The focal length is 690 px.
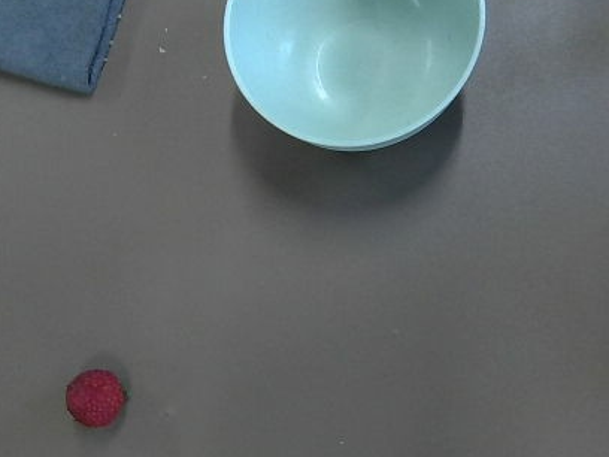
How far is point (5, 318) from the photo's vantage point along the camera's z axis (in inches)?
16.78

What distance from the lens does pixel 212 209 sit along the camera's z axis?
0.414 meters

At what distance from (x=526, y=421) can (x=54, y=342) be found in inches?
10.83

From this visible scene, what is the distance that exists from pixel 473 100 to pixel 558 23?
0.066 m

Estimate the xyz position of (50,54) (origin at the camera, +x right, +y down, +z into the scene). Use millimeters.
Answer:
(-155, -106, 440)

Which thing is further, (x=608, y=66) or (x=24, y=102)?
(x=24, y=102)

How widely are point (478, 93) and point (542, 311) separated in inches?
5.10

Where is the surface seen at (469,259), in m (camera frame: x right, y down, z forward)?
(0.092, 0.017, 0.380)

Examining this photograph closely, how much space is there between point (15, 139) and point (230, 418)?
0.222 metres

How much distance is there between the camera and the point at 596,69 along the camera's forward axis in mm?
385

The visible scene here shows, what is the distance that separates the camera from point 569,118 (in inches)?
15.08

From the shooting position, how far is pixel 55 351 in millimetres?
416

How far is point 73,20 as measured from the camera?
44.3 centimetres

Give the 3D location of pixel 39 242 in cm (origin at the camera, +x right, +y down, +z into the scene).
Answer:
(-16.1, 0.9, 43.2)

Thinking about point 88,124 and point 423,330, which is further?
point 88,124

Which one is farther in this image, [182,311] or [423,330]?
[182,311]

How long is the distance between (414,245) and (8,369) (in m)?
0.252

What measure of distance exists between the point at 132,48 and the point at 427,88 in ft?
0.618

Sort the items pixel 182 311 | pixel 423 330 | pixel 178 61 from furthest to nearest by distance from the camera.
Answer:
pixel 178 61 > pixel 182 311 > pixel 423 330

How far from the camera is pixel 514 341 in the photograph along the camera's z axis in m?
0.367

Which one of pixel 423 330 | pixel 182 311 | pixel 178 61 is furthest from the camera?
pixel 178 61

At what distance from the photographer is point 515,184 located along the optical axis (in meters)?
0.382

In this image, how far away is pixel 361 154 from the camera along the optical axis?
40.3 cm
